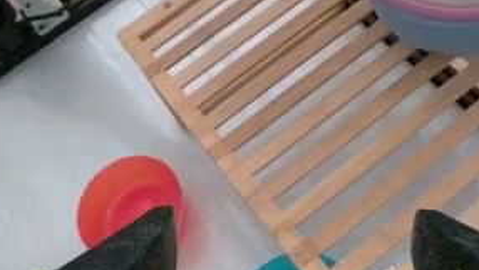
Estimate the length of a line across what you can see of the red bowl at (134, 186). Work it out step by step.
True size ≈ 11.8 cm
Opposite edges: (78, 205), (181, 193)
Size in pixels = √((181 − 78)² + (205 − 193)²) = 104 px
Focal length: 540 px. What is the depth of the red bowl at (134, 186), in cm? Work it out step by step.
Distance = focal length × true size / size in pixels = 540 × 11.8 / 104 = 61.3 cm
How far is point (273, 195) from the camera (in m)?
0.417
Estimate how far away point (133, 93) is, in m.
0.735
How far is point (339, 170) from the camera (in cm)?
41.2
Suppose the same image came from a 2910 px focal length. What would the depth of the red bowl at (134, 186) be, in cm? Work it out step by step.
Distance = focal length × true size / size in pixels = 2910 × 11.8 / 104 = 330.2 cm
